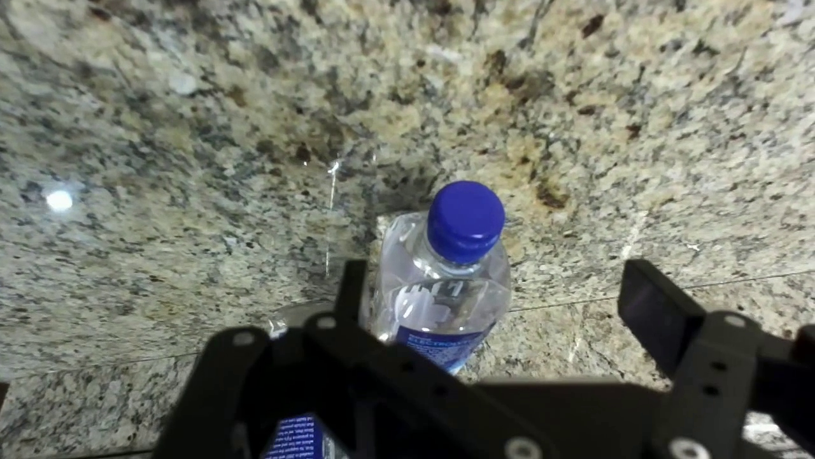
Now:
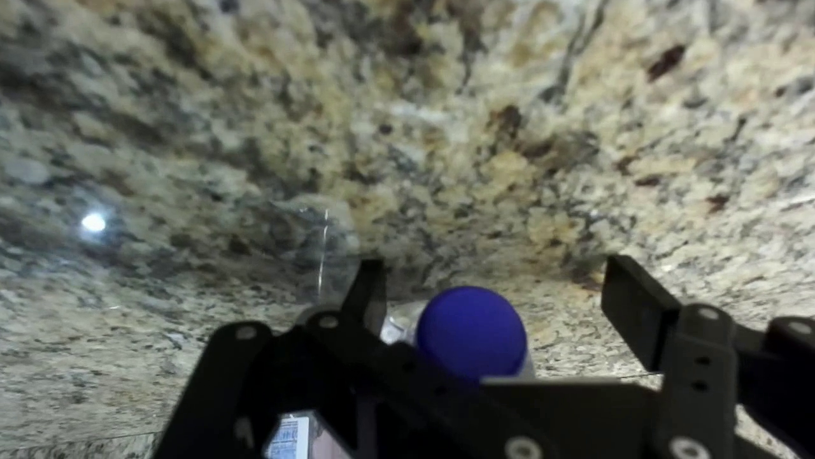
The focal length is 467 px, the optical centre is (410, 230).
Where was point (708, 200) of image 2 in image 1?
[627, 128]
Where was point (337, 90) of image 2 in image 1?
[396, 34]
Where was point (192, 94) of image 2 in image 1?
[307, 33]
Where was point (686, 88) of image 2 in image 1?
[605, 43]
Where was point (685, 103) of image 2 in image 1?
[606, 54]
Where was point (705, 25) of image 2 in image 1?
[613, 3]
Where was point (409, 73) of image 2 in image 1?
[440, 25]
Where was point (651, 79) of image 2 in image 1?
[584, 36]
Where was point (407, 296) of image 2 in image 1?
[415, 206]
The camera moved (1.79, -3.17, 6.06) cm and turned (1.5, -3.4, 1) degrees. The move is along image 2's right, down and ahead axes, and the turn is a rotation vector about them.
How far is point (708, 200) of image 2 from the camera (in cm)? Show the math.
Match in image 1: (627, 128)
Lens distortion: small
Without the rotation = (627, 128) rotated by (-1.5, 3.4, -1) degrees = (659, 134)
Parallax in y = 134 - 200 = -66 px
Pixels from centre = 134 - 230 = -96 px
Depth = (focal length * move down - pixels from centre * move ahead) / parallax = (467 * (-3.17) - (-96) * 6.06) / (-66) = (-1480.39 - (-581.76)) / (-66) = -898.63 / (-66) = 13.6 cm
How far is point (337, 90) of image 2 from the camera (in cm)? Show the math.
Match in image 1: (396, 34)
Lens distortion: small
Without the rotation = (396, 34) rotated by (-1.5, 3.4, -1) degrees = (420, 48)
Parallax in x = 420 - 337 = 83 px
Pixels from centre = 420 - 410 = 10 px
Depth = (focal length * move right - pixels from centre * move ahead) / parallax = (467 * 1.79 - 10 * 6.06) / 83 = (835.93 - 60.6) / 83 = 775.33 / 83 = 9.3 cm
